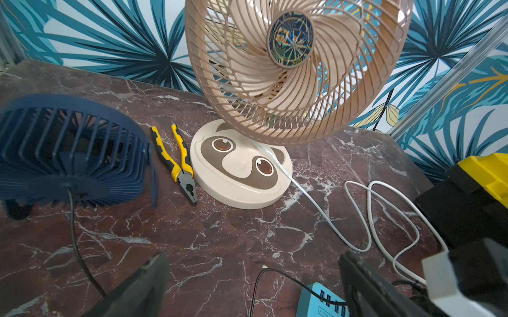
Camera distance of the light-blue power strip?
[A] 233 millimeters
[B] 488 millimeters
A
Quick one: gripper-relative move to the small navy desk fan @ (71, 144), all three components?
[A] 164 millimeters left; 26 millimeters down; 86 millimeters forward
[B] 164 millimeters left; 26 millimeters up; 86 millimeters forward
[C] 164 millimeters right; 26 millimeters down; 86 millimeters forward
[D] 164 millimeters right; 26 millimeters up; 86 millimeters forward
B
Forward gap along the gripper's axis between gripper tips and the beige desk fan @ (293, 63)?
[A] 148 millimeters
[B] 75 millimeters
A
The gripper should point straight at the beige desk fan @ (293, 63). How far must it move in each in-plane direction?
[A] 43 millimeters left; 87 millimeters down
[B] 43 millimeters left; 87 millimeters up
[C] 43 millimeters right; 87 millimeters up
[D] 43 millimeters right; 87 millimeters down
C
To aim the TCP right at the light-blue power strip, is that up or down in the image?
[A] down
[B] up
A
What's the horizontal offset of the light-blue power strip from the tool tip in this view?
[A] 71 millimeters right
[B] 71 millimeters left
A
